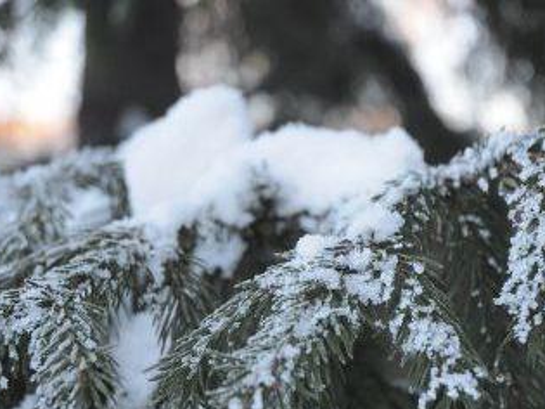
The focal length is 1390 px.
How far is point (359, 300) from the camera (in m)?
0.550
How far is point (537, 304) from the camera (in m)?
0.544
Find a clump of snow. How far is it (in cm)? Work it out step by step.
Location: (248, 170)
Opposite edges: (127, 177), (421, 163)
Size in pixels = sqrt((421 - 127)^2 + (177 - 163)^2) = 294 px
Real size: about 14.0 cm
Distance = focal length * real size / size in pixels = 1390 * 14.0 / 294 = 66.2 cm
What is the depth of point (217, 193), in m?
0.641
